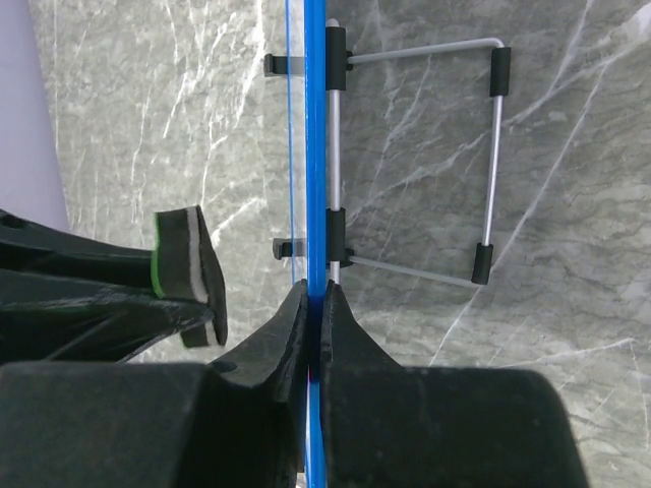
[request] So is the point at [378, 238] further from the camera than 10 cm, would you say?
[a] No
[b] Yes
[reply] [b]
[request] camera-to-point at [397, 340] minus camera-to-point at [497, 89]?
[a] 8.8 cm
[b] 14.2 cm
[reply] [a]
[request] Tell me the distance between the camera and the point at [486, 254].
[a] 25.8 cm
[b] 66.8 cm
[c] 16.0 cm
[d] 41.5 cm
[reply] [a]
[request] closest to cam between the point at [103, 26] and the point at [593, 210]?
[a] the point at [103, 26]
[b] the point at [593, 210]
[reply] [b]
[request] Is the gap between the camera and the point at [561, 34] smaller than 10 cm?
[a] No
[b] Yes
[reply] [a]
